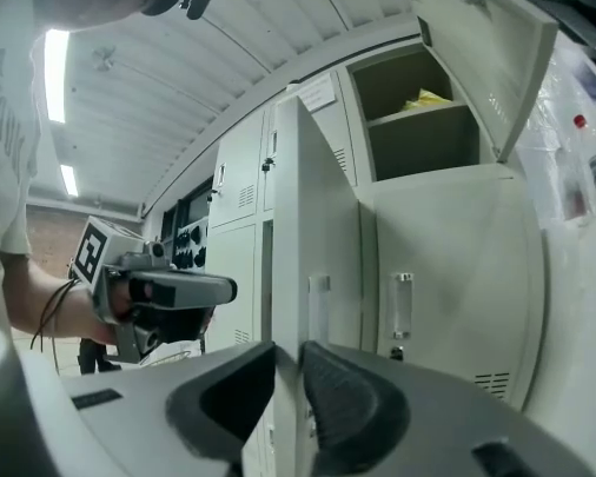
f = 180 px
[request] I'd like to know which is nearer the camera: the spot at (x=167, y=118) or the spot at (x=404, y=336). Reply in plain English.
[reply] The spot at (x=404, y=336) is in front.
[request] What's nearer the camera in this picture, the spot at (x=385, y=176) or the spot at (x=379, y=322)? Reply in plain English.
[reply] The spot at (x=379, y=322) sits closer.
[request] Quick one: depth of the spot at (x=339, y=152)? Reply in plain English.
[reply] Roughly 0.383 m.
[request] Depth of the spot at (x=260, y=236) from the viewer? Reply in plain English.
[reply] 0.480 m or so.
